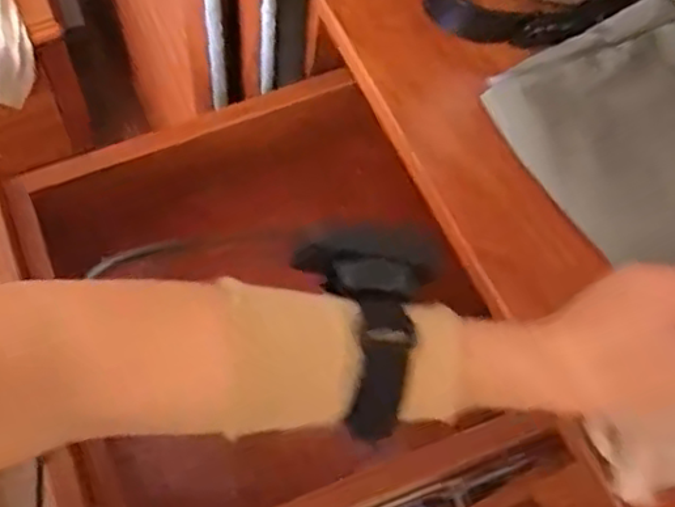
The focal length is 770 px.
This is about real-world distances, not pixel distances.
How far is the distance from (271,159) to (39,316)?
0.340 meters

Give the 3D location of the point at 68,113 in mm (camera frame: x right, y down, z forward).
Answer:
(-445, -233, 1228)

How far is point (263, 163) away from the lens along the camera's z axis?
24.00 inches

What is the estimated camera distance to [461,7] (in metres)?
0.529

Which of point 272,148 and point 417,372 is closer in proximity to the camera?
point 417,372

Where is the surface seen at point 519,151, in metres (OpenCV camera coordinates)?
(0.111, -0.064, 0.501)

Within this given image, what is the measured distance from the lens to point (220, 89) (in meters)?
0.566

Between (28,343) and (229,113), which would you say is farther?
(229,113)

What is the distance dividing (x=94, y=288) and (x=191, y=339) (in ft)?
0.147

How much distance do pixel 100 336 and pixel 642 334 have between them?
0.239 m

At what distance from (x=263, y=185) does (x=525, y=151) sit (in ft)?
0.699

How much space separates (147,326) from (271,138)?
0.314 m

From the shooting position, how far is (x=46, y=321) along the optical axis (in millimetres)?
290

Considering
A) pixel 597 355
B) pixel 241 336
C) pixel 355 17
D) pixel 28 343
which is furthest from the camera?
pixel 355 17

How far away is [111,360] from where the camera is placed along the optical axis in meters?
0.301

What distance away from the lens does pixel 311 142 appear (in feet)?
1.985

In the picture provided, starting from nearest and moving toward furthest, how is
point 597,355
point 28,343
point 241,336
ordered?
1. point 28,343
2. point 241,336
3. point 597,355

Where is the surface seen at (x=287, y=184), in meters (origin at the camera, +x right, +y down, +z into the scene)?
(-0.042, -0.056, 0.626)

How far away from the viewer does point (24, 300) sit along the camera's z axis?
0.288m

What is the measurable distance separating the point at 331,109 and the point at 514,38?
0.136m

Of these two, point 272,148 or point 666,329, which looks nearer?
point 666,329

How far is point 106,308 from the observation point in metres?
0.300

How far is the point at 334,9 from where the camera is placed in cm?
54.4
